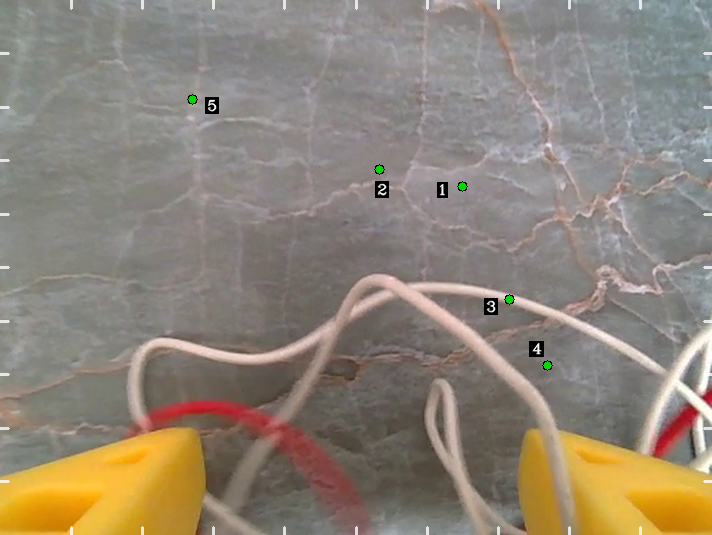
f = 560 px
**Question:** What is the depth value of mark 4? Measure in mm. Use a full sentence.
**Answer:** Looking through the camera, mark 4 is about 114 mm away.

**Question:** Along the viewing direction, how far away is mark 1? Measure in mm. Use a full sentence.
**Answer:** In camera coordinates, mark 1 has a depth of 113 mm.

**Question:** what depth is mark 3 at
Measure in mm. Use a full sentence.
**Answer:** The camera is separated from mark 3 by 114 mm.

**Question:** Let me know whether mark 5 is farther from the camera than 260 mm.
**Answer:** No

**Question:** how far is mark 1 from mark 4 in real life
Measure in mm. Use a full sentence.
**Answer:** Mark 1 lies at a distance from mark 4 of about 40 mm.

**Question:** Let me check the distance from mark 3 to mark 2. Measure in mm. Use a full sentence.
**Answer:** Going straight from mark 3 to mark 2 covers 37 mm.

